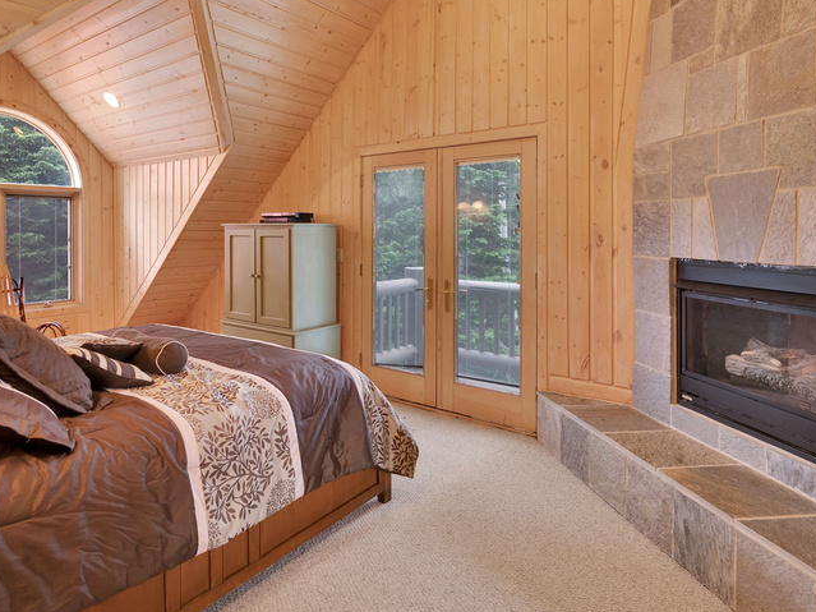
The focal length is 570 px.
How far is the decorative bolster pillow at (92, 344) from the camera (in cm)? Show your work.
Opposite edges: (54, 338), (135, 353)
True span ≈ 34.3 cm
Span in the image = √((135 − 54)² + (353 − 338)²) = 82 px
Depth = focal length × true span / span in the image = 570 × 34.3 / 82 = 238.4 cm
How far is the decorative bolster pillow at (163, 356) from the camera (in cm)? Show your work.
Opposite edges: (132, 356), (188, 358)
True span ≈ 22.7 cm
Span in the image = √((188 − 132)² + (358 − 356)²) = 56 px
Depth = focal length × true span / span in the image = 570 × 22.7 / 56 = 231.1 cm
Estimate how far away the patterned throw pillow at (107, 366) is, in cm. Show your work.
Opposite edges: (63, 349), (152, 380)
True span ≈ 35.1 cm
Span in the image = √((152 − 63)² + (380 − 349)²) = 94 px
Depth = focal length × true span / span in the image = 570 × 35.1 / 94 = 212.8 cm
